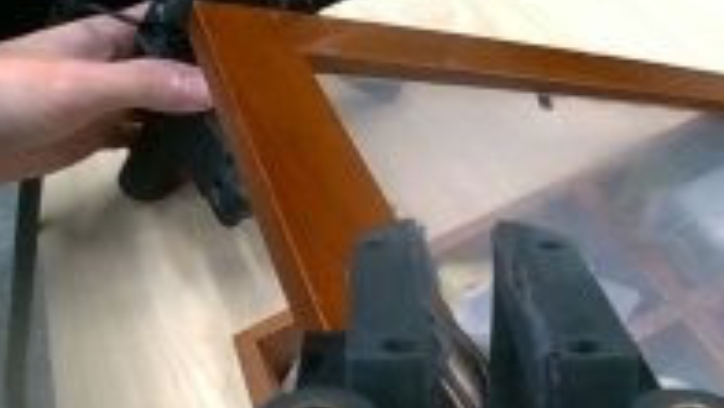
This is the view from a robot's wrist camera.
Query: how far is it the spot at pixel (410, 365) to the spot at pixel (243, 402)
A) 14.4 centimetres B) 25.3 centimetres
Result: B) 25.3 centimetres
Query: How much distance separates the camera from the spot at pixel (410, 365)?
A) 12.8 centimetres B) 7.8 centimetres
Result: B) 7.8 centimetres
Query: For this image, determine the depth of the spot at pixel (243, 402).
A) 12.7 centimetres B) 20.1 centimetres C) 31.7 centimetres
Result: C) 31.7 centimetres
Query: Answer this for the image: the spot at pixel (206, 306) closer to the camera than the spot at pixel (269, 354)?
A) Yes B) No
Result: B) No
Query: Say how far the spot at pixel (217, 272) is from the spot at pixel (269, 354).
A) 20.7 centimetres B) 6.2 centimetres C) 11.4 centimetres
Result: C) 11.4 centimetres
